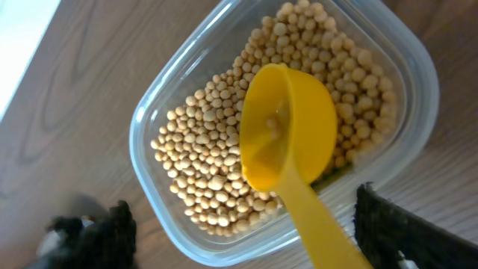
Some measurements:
Quick one: fingertip distance to the tub located at x=149, y=127? Give it in m. Just the number.
Answer:
0.098
